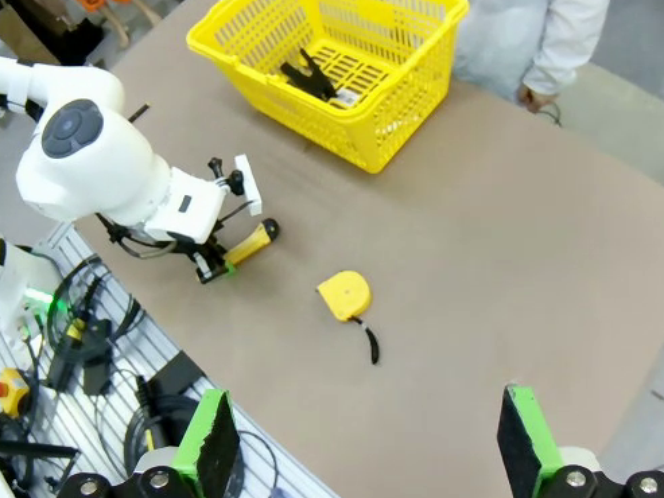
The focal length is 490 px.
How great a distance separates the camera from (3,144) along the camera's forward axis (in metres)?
2.64

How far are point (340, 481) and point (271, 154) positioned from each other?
0.50 m

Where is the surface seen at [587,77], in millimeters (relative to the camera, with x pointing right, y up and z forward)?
(1080, 737, 1796)

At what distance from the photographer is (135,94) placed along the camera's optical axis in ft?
3.11

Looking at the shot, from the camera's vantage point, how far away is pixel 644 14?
1860 millimetres

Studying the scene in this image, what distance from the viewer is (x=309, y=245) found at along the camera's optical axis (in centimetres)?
69.1

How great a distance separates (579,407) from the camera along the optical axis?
1.679ft

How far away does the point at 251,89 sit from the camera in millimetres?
702

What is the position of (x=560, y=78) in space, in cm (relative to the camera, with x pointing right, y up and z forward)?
(42.4, 32.0, 80.6)

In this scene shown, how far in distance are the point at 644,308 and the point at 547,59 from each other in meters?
0.49

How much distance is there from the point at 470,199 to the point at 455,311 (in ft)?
0.53

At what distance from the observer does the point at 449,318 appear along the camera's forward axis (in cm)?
59.9

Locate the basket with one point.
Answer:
(403, 89)

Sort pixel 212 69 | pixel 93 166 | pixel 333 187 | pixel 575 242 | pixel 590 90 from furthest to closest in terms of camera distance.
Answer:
pixel 590 90, pixel 212 69, pixel 333 187, pixel 575 242, pixel 93 166

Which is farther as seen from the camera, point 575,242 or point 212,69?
point 212,69

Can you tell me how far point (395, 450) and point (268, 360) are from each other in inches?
8.06

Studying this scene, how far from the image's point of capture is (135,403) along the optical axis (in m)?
0.82

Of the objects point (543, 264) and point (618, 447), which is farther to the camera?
point (618, 447)
